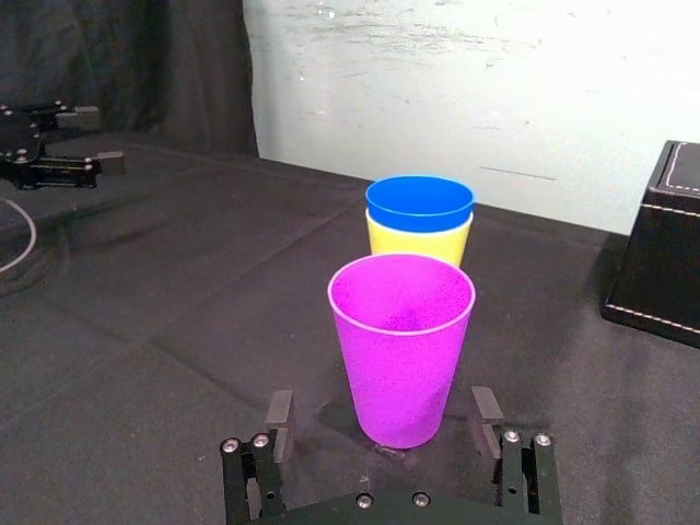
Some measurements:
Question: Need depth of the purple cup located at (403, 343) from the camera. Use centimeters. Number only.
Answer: 16.4

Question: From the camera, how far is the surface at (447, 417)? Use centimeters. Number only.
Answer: 22.9

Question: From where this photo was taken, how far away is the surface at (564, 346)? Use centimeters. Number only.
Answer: 27.5

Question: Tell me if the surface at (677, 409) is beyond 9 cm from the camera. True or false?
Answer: true

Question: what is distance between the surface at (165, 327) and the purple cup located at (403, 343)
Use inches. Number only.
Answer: 8.0

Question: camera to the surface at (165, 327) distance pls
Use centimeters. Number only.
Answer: 29.9

